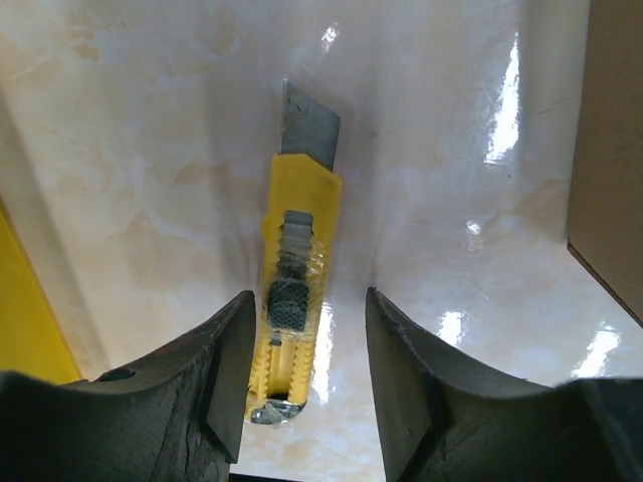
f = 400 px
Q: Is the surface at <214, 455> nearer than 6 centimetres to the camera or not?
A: nope
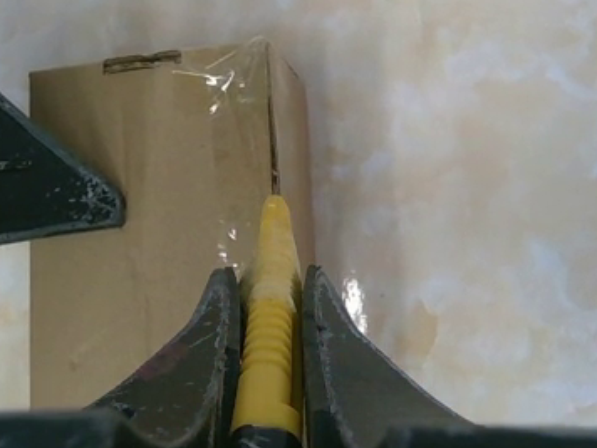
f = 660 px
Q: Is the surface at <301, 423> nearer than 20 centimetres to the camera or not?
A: yep
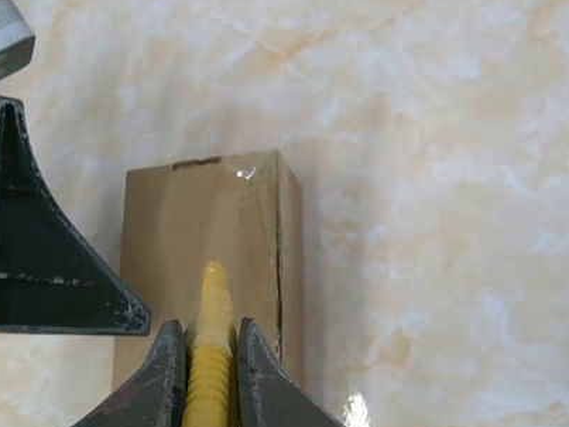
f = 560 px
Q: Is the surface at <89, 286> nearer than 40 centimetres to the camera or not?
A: yep
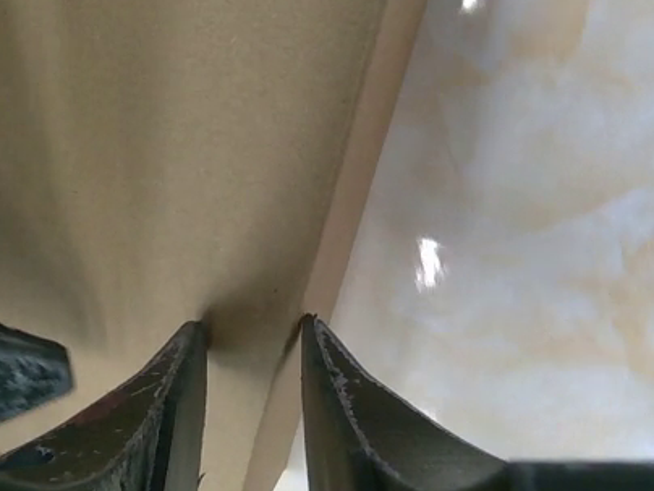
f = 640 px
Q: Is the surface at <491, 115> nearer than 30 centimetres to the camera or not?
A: yep
